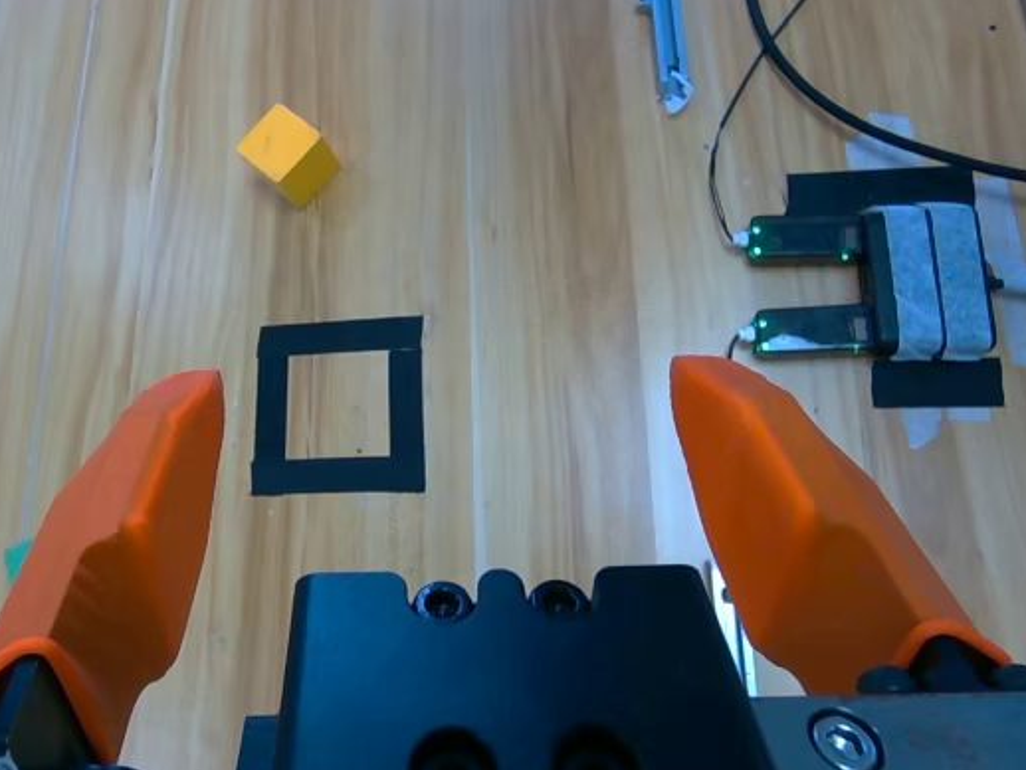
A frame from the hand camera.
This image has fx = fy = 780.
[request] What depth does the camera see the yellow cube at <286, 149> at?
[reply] Roughly 18.2 inches.
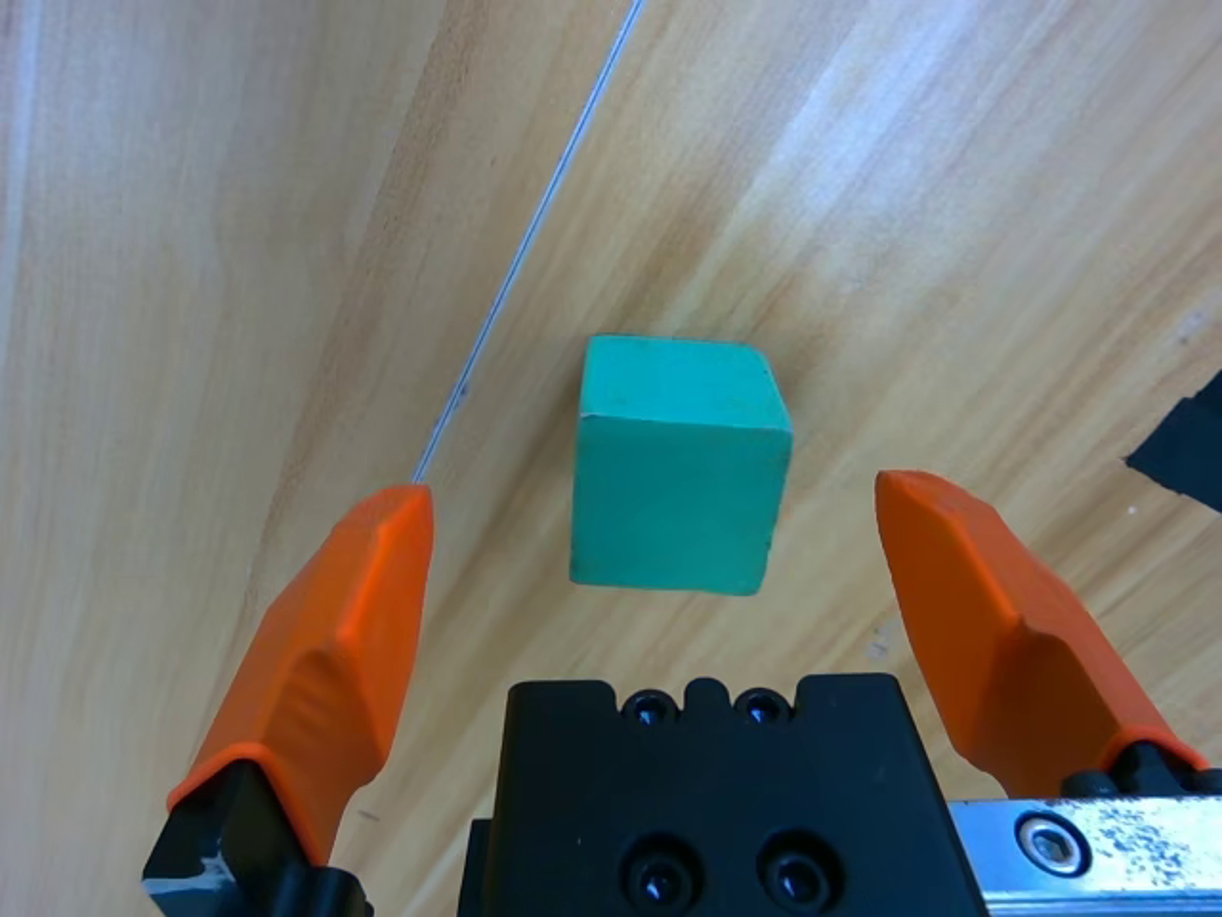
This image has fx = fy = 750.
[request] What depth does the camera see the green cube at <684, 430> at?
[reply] Roughly 5.5 inches.
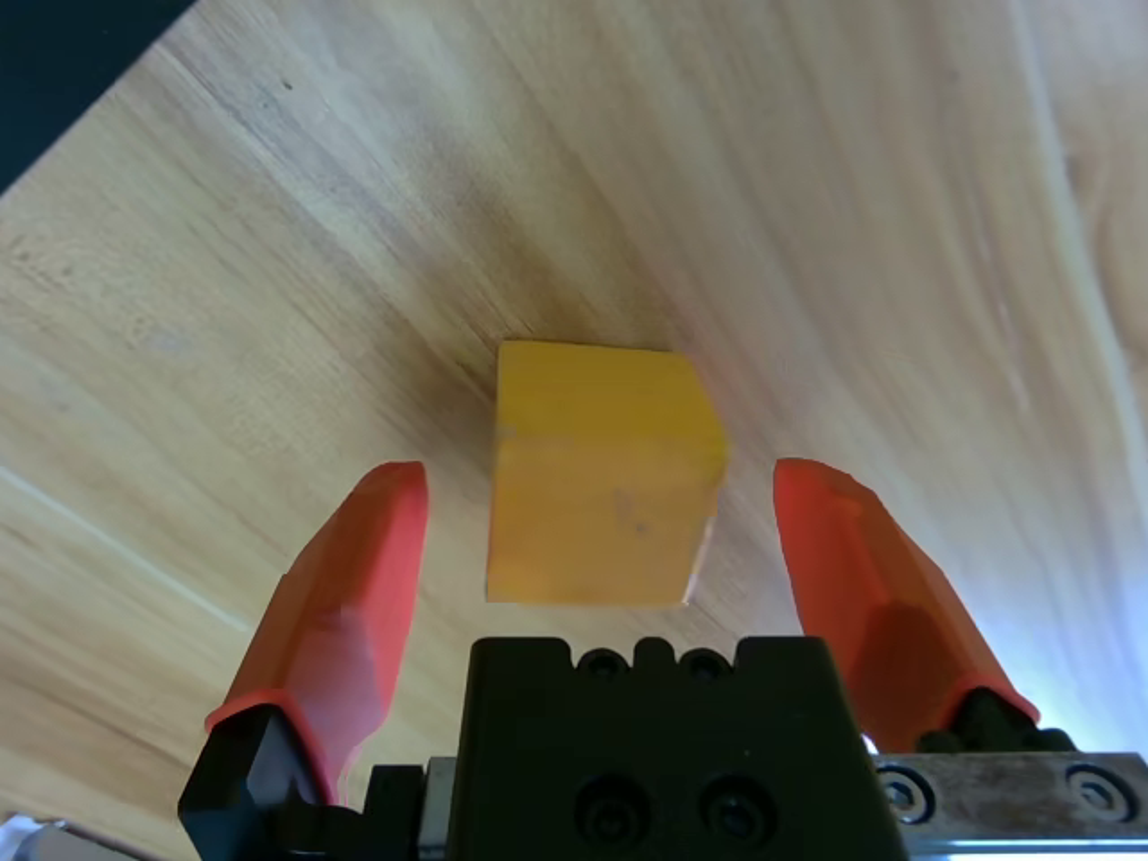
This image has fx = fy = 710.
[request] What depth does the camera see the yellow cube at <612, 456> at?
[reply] Roughly 4.7 inches.
